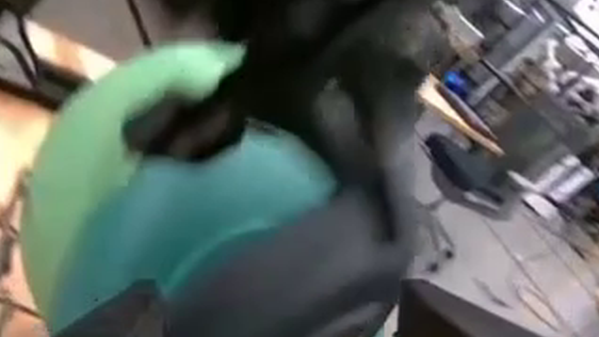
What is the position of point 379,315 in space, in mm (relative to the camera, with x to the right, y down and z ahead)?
(29, 54, 228)

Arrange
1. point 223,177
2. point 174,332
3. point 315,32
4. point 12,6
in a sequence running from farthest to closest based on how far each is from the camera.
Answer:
point 12,6 > point 223,177 > point 315,32 > point 174,332

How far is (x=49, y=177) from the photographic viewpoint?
0.376 m

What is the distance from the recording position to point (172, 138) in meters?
0.257

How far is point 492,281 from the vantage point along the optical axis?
3853mm

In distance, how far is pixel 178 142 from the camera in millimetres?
259

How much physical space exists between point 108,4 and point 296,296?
3162 mm

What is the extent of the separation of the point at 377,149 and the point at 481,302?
3.506 metres

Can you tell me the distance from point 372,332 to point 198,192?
14.9 centimetres

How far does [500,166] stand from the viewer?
11.732 ft

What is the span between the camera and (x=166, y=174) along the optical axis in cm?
34.8

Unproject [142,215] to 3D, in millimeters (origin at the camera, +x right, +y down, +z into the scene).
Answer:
(-93, 28, 348)

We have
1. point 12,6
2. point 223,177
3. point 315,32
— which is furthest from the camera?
point 12,6

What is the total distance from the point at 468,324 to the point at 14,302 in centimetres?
43.8

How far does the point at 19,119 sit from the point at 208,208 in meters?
0.372

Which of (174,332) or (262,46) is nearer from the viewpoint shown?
(174,332)

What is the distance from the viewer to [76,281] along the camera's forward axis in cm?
35.7

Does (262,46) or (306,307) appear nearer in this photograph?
(306,307)

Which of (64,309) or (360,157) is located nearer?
(360,157)

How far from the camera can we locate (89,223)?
0.357 meters

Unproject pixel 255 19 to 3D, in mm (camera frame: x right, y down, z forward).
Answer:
(-18, -56, 231)

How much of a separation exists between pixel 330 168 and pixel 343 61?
4.0 centimetres

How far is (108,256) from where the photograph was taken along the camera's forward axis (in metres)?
0.351
